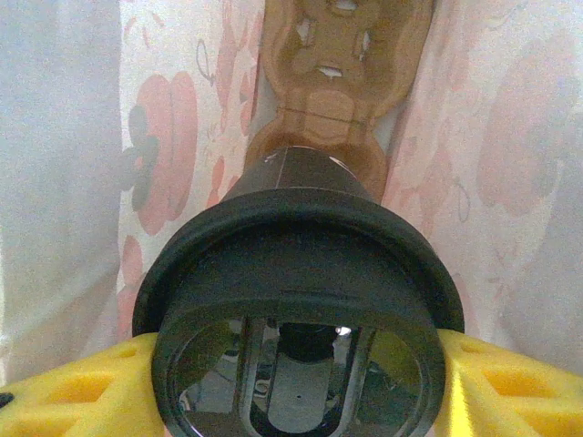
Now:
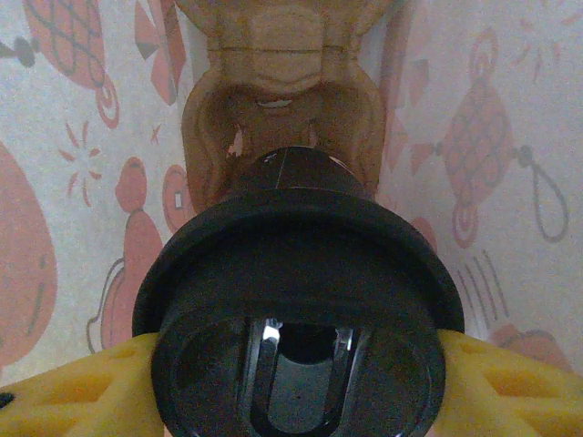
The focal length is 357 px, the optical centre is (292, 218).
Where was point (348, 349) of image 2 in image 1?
moved
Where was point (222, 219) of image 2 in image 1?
moved
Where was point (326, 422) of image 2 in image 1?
moved
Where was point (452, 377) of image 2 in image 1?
on the gripper
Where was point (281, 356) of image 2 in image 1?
moved
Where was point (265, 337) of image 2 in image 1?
moved
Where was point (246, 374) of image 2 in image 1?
moved
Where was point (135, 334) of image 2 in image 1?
on the gripper
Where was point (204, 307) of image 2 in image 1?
on the gripper
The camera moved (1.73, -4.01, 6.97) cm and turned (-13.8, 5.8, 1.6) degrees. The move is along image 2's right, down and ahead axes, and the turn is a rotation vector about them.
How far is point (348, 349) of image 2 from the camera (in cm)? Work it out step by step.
Same point in image 1: it moved, so can't triangulate
Depth by eye ≈ 7.5 cm
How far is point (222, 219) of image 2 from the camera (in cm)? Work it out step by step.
Same point in image 1: it moved, so can't triangulate
Depth by eye ≈ 7.9 cm
